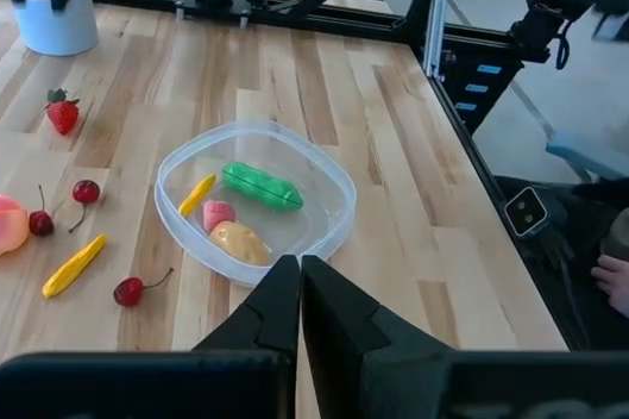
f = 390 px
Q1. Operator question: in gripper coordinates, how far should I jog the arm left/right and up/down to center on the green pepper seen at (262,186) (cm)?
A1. 2 centimetres to the left; 6 centimetres down

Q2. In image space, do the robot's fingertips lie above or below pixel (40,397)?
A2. Above

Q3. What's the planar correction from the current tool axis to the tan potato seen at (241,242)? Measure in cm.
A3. 4 centimetres to the left; 9 centimetres down

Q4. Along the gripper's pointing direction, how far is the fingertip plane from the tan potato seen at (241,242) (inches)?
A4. Roughly 9 inches

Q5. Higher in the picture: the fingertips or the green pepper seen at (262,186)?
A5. The green pepper seen at (262,186)

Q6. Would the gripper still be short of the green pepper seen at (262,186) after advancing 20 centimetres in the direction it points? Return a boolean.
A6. True

